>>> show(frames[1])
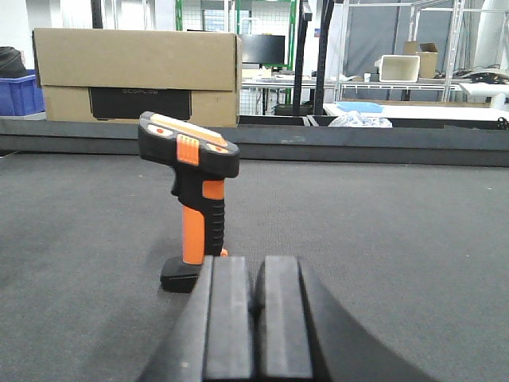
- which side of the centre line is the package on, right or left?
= left
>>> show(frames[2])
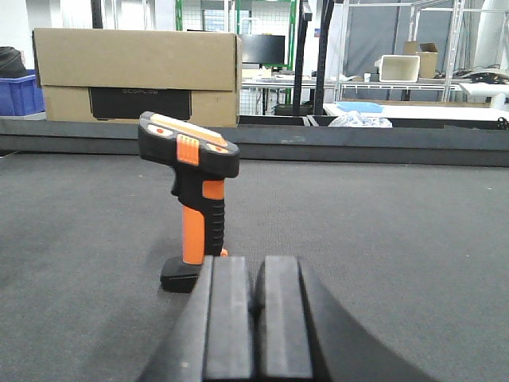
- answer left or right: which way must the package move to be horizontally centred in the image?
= right
